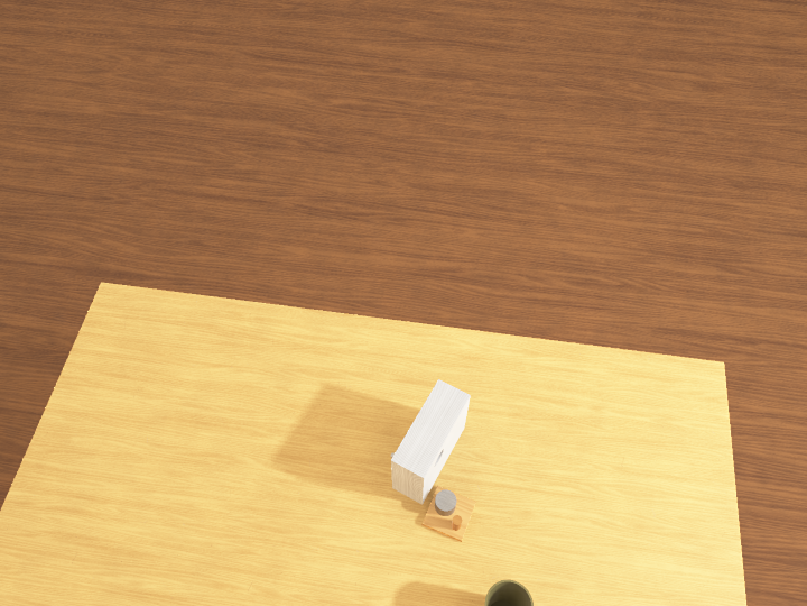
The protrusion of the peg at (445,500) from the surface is 3.1cm.
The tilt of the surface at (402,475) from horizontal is 90 deg.
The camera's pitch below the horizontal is 59 deg.
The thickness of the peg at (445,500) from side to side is 3.3cm.
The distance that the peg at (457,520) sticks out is 3.4cm.
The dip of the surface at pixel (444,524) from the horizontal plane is 1 deg.
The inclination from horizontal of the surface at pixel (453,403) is 0 deg.
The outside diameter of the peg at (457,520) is 1.5cm.
